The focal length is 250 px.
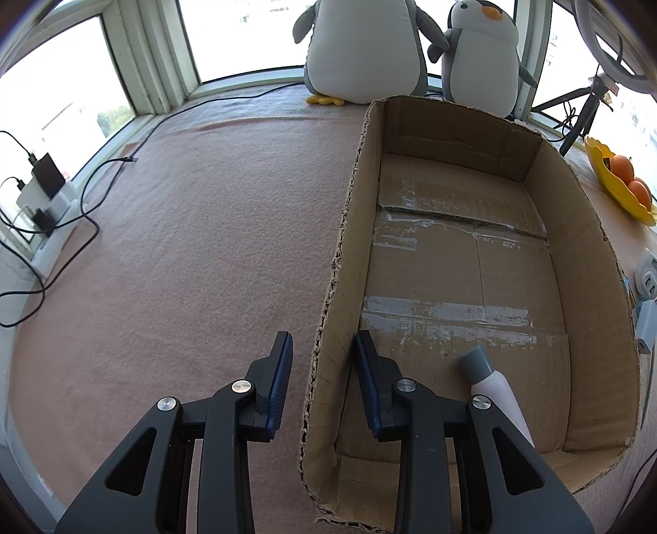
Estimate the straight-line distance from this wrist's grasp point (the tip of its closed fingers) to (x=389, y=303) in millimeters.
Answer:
42

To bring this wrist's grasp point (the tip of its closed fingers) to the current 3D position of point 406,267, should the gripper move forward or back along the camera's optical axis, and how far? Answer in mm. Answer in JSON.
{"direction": "forward", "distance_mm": 21}

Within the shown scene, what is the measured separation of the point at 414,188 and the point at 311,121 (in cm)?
16.9

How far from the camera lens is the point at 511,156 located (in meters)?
0.174

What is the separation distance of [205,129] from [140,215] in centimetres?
17.3

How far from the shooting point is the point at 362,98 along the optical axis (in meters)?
0.283

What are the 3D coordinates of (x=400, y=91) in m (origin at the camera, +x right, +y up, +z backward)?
(0.104, 0.251, -0.270)

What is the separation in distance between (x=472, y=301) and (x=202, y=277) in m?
0.179

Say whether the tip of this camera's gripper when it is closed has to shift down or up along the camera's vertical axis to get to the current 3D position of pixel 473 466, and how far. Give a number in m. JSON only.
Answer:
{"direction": "down", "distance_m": 0.018}

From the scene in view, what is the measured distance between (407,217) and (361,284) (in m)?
0.072

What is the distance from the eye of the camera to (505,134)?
0.160 metres

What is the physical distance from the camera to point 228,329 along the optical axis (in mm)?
143

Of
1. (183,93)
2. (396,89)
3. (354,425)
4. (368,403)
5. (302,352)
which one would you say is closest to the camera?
(368,403)

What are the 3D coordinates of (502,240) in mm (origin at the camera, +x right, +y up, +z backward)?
(135, 26, -157)

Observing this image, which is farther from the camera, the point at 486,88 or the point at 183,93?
the point at 183,93

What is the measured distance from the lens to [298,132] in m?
0.255

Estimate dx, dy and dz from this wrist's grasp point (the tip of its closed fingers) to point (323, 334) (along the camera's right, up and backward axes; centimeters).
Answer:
(0.0, 1.7, 5.6)

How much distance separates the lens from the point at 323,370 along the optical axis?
0.245ft

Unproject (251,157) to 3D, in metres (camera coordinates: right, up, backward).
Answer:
(-0.076, 0.122, -0.235)

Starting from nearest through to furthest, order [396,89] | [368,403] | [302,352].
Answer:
[368,403], [302,352], [396,89]

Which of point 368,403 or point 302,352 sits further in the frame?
point 302,352

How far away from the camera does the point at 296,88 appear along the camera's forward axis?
35.3cm

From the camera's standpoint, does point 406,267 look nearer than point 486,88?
Yes

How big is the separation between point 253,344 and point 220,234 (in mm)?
92

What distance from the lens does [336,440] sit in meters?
0.101

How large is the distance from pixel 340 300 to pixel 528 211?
0.207 metres

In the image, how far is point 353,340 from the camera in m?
0.119
